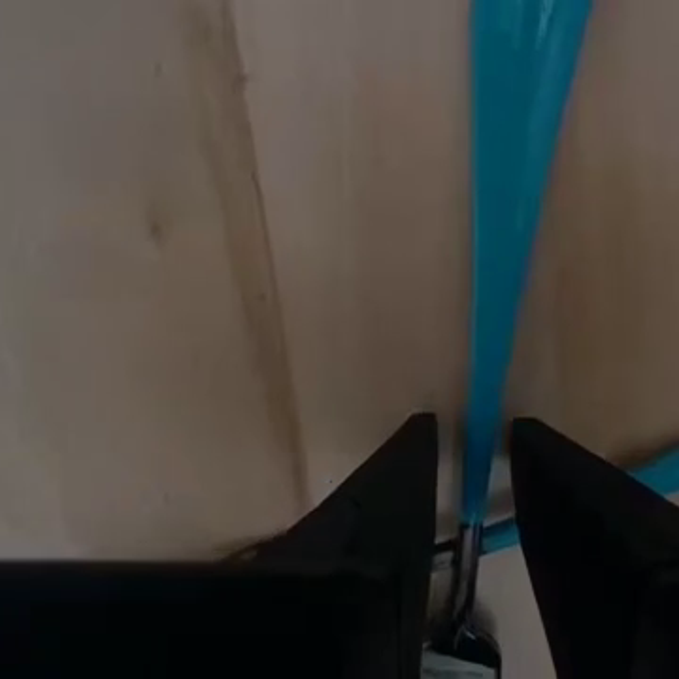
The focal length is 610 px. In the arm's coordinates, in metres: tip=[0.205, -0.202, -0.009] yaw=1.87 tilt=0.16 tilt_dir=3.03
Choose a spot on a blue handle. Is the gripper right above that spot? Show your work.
Blue handle: pixel (529, 31)
Going straight down, the gripper lands at: (482, 450)
Error right in the image ≈ 0.006 m
Error up in the image ≈ 0.068 m
Image right, in the arm's axes = (cos(yaw), sin(yaw)) = (cos(1.87), sin(1.87)) = (-0.295, 0.956)
Image up, in the arm's axes = (-sin(yaw), cos(yaw)) = (-0.956, -0.295)
Move = error right * image right + error up * image up = 0.006 * (-0.295, 0.956) + 0.068 * (-0.956, -0.295) = (-0.067, -0.014) m
Goal = tip + move = (0.205, -0.202) + (-0.067, -0.014) = (0.138, -0.216) m
Length of the move = sqrt((-0.067)^2 + (-0.014)^2) = 0.068 m
Lined up (within 0.02 m)? 0.068 >= 0.02, so no
